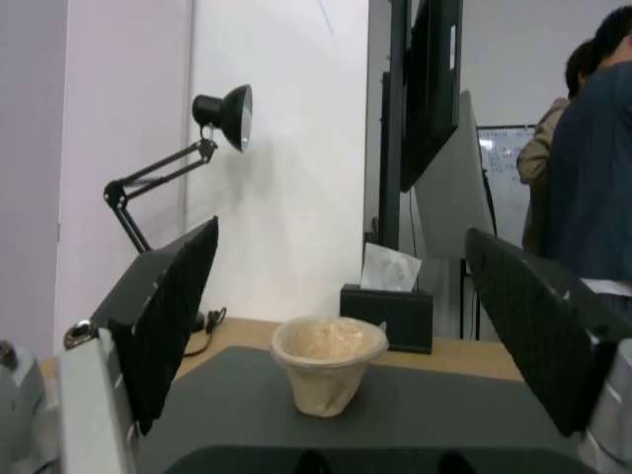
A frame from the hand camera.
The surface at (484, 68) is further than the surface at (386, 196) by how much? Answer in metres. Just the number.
1.79
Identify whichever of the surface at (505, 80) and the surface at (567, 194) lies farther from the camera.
surface at (505, 80)
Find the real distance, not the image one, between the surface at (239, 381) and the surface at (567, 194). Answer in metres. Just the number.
1.36
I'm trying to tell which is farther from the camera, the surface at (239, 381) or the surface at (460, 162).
surface at (460, 162)
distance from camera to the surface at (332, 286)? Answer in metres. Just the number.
0.89
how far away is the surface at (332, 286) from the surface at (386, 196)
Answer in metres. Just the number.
0.31
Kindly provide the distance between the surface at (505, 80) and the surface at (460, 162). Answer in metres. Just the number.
1.57
